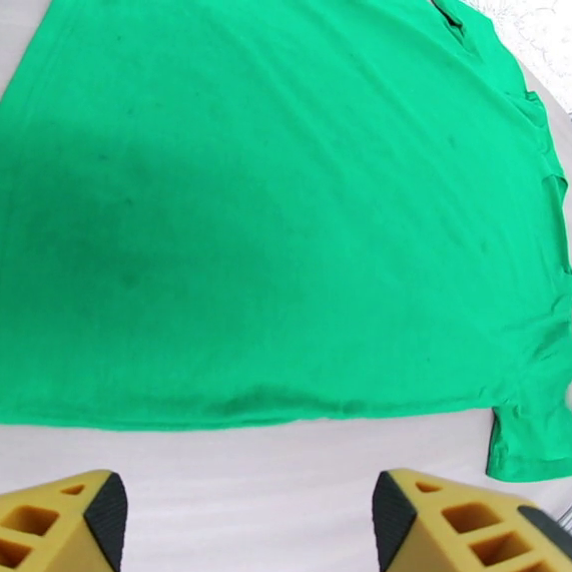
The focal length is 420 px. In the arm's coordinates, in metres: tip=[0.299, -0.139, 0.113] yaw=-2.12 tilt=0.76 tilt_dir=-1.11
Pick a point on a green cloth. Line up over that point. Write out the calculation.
Green cloth: pixel (248, 212)
Where the gripper would land: (133, 434)
Error right in the picture ≈ 0.056 m
Error up in the picture ≈ 0.112 m
Picture right, in the arm's axes = (cos(yaw), sin(yaw)) = (cos(-2.12), sin(-2.12)) = (-0.522, -0.853)
Picture up, in the arm's axes = (-sin(yaw), cos(yaw)) = (0.853, -0.522)
Move = error right · picture right + error up · picture up = 0.056 · (-0.522, -0.853) + 0.112 · (0.853, -0.522) = (0.066, -0.106) m
New position = tip + move = (0.299, -0.139) + (0.066, -0.106) = (0.365, -0.245) m
Distance to move = √(0.066² + (-0.106)²) = 0.125 m
Already lined up (within 0.02 m)? 0.125 ≥ 0.02, so no
